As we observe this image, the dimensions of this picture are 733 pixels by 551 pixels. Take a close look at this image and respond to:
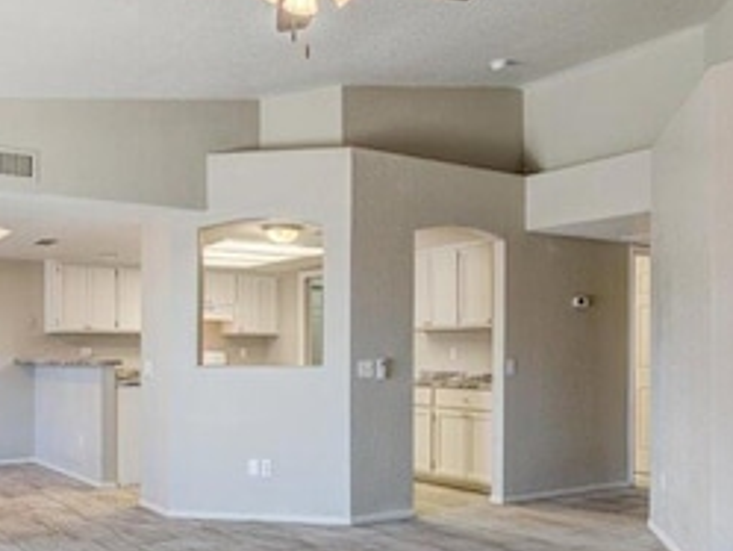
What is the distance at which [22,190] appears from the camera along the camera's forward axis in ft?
18.0

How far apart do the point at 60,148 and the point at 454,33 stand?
2.72 meters

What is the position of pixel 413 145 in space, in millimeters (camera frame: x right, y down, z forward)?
(334, -943, 6340)

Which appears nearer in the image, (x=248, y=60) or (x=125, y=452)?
(x=248, y=60)

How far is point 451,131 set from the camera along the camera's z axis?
21.4ft

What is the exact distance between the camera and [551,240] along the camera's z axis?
22.3 ft

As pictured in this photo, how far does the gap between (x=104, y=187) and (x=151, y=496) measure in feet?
7.64

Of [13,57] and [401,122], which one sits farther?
[401,122]

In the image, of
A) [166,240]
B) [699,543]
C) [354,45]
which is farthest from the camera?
[166,240]

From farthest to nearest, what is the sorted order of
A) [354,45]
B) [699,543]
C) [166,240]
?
[166,240], [354,45], [699,543]

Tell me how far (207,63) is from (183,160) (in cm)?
94

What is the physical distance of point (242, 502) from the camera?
18.7ft

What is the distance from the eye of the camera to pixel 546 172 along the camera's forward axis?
260 inches

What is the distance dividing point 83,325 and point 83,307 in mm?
197

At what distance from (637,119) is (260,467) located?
3.59 meters

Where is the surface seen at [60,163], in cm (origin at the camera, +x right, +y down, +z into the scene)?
(-210, -74, 561)

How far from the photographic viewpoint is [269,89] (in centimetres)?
601

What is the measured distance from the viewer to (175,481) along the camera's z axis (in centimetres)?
583

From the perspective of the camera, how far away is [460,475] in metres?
7.27

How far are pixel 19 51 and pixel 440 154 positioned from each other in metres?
3.10

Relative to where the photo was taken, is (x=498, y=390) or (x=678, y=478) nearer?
(x=678, y=478)

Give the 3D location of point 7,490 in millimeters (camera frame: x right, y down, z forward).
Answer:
(-3167, 1898, 6928)

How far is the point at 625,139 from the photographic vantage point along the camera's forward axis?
6048 millimetres
